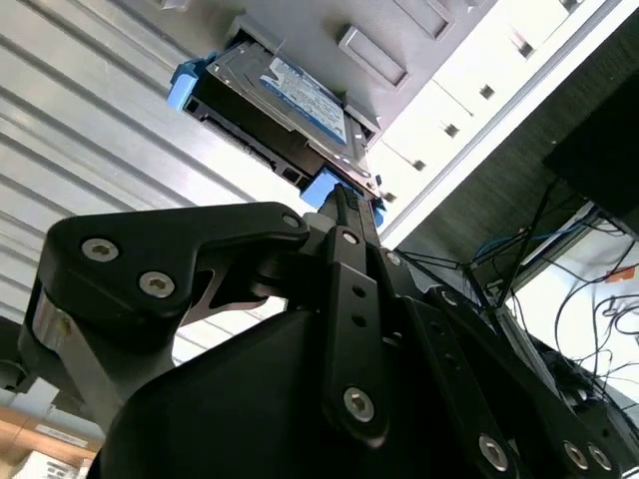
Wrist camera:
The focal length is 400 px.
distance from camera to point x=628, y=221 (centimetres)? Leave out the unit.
89.9
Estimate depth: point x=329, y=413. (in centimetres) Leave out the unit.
6.4
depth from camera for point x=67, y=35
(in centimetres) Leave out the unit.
29.8
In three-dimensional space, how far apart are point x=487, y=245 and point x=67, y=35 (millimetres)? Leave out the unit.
1336
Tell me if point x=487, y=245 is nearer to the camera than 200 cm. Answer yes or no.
Yes
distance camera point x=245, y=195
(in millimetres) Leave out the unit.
368
